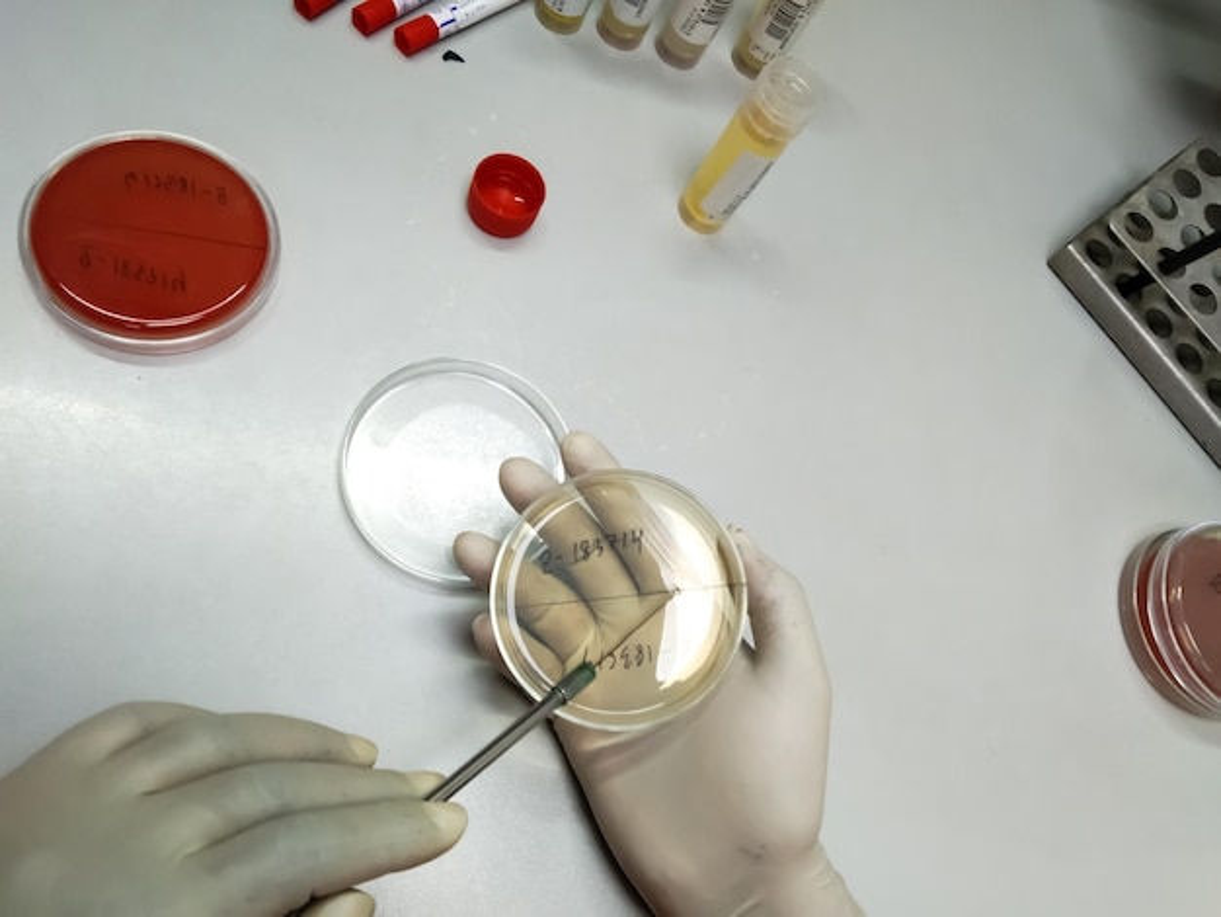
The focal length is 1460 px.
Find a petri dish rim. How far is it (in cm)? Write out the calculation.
Position in the image: (151, 340)
Edge pixels: (18, 223), (275, 278)
Apparent size = sqrt((275 - 18)**2 + (278 - 223)**2) = 263 px
Real size ~ 9.0 cm
Depth = focal length * real size / apparent size = 1460 * 9.0 / 263 = 50.0 cm
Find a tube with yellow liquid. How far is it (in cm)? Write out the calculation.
Position in the image: (749, 143)
Edge pixels: (691, 227), (806, 65)
Apparent size = sqrt((806 - 691)**2 + (227 - 65)**2) = 199 px
Real size ~ 7.4 cm
Depth = focal length * real size / apparent size = 1460 * 7.4 / 199 = 54.3 cm
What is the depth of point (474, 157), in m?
0.561
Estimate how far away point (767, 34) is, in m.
0.598
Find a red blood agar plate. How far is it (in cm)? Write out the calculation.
Position in the image: (149, 242)
Edge pixels: (22, 221), (277, 264)
Apparent size = sqrt((277 - 22)**2 + (264 - 221)**2) = 259 px
Real size ~ 8.9 cm
Depth = focal length * real size / apparent size = 1460 * 8.9 / 259 = 50.2 cm
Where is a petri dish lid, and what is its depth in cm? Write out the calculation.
Position in the image: (619, 598)
Edge pixels: (521, 514), (718, 681)
Apparent size = sqrt((718 - 521)**2 + (681 - 514)**2) = 258 px
Real size ~ 8.5 cm
Depth = focal length * real size / apparent size = 1460 * 8.5 / 258 = 48.1 cm
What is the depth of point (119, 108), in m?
0.525
